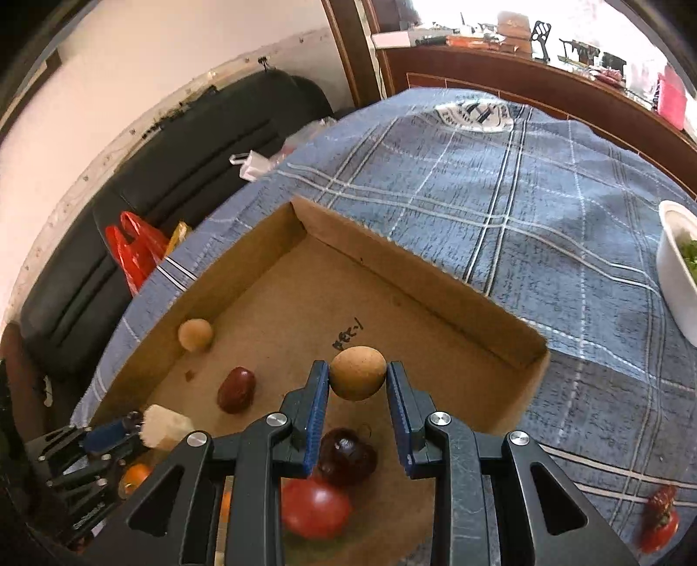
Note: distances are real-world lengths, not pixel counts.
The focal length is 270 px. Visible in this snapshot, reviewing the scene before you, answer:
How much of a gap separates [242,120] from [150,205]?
0.46 m

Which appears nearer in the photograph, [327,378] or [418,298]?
[327,378]

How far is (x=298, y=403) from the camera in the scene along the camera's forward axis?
3.54 inches

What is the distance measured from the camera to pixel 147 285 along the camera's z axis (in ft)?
0.77

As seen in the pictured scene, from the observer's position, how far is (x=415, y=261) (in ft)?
0.46

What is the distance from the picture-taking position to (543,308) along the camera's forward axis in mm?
139

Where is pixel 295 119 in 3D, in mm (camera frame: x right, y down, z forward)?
(-232, -706, 858)

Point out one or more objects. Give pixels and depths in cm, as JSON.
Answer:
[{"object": "tan round fruit", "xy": [357, 372], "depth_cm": 11.1}]

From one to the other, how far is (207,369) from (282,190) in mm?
180

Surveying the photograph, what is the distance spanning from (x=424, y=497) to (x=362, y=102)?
138.5 cm

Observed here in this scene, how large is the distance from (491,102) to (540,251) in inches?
11.39

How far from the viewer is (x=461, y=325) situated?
14.2 cm

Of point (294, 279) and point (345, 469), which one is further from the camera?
point (294, 279)

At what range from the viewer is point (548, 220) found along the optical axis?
172 mm

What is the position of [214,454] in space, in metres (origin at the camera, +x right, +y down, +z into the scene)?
(-0.042, 0.046, 0.063)

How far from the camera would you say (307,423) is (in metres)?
0.08

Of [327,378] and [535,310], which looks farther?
[535,310]

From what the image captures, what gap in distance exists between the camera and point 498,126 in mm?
265
